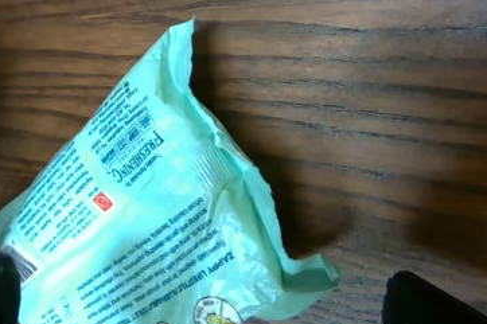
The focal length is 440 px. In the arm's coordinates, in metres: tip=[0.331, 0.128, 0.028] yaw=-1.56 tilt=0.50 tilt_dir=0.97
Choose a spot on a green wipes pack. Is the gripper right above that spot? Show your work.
Green wipes pack: at (140, 235)
Where the gripper would land: (224, 267)
Offset right in the picture ≈ -0.027 m
Offset up in the picture ≈ 0.002 m
Picture right, in the arm's axes = (cos(yaw), sin(yaw)) = (cos(-1.56), sin(-1.56)) = (0.011, -1.000)
Picture up, in the arm's axes = (-sin(yaw), cos(yaw)) = (1.000, 0.011)
Move = offset right × picture right + offset up × picture up = -0.027 × (0.011, -1.000) + 0.002 × (1.000, 0.011) = (0.002, 0.027) m
Goal = tip + move = (0.331, 0.128) + (0.002, 0.027) = (0.333, 0.155) m
Length of the move = √(0.002² + 0.027²) = 0.027 m
Lined up (within 0.02 m)? 0.027 ≥ 0.02, so no
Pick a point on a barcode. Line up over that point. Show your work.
Barcode: at (11, 250)
Where the gripper would land: (224, 267)
Offset right in the picture ≈ -0.080 m
Offset up in the picture ≈ -0.013 m, after correcting for the viewing angle (in raw pixels, the point is above the landing spot)
Picture right, in the arm's axes = (cos(yaw), sin(yaw)) = (cos(-1.56), sin(-1.56)) = (0.011, -1.000)
Picture up, in the arm's axes = (-sin(yaw), cos(yaw)) = (1.000, 0.011)
Move = offset right × picture right + offset up × picture up = -0.080 × (0.011, -1.000) + (-0.013) × (1.000, 0.011) = (-0.014, 0.080) m
Goal = tip + move = (0.331, 0.128) + (-0.014, 0.080) = (0.317, 0.208) m
Length of the move = √((-0.014)² + 0.080²) = 0.081 m
Lined up before moving (within 0.02 m)? 0.081 ≥ 0.02, so no
